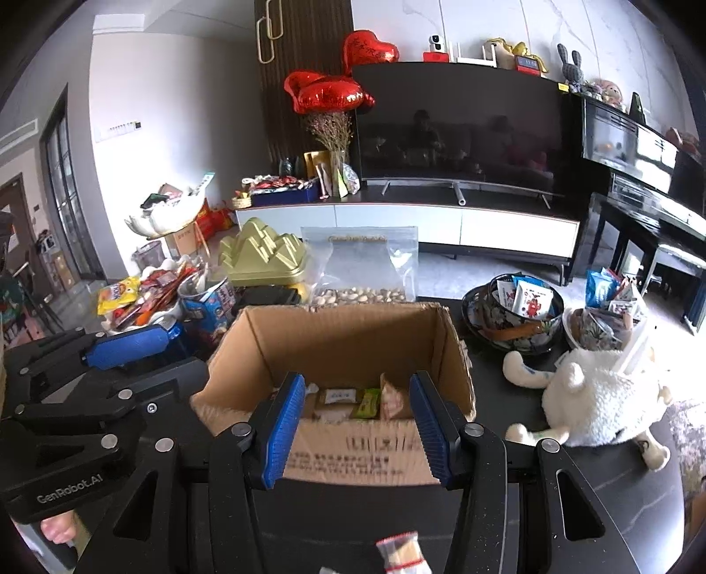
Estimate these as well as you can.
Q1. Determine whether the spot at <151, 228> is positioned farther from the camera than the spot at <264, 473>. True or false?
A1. true

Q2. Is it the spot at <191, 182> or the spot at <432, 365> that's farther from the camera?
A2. It would be the spot at <191, 182>.

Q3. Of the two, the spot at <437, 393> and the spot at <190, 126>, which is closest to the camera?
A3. That's the spot at <437, 393>.

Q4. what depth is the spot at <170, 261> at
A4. It's about 0.565 meters away.

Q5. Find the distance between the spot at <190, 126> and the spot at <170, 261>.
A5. Approximately 2.436 meters.

